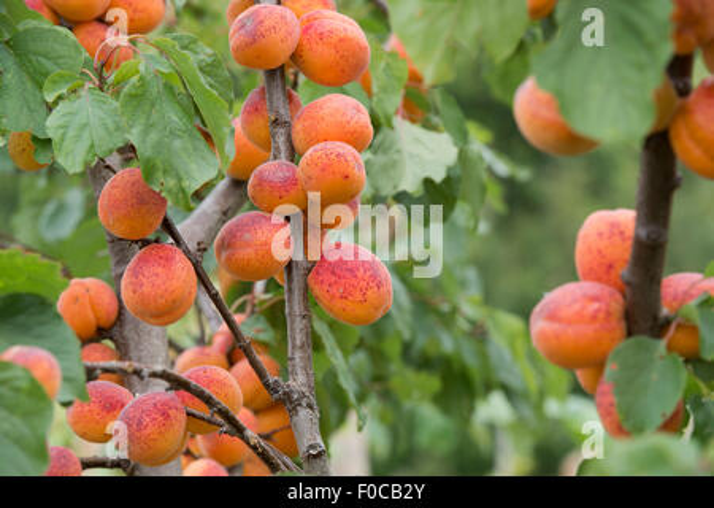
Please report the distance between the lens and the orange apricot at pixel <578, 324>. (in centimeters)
64.2cm
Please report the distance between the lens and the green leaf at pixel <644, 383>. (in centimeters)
60.0cm
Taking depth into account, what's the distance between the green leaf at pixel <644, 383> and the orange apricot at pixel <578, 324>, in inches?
2.1in
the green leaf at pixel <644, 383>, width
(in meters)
0.044m
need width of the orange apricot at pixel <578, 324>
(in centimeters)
4.2cm
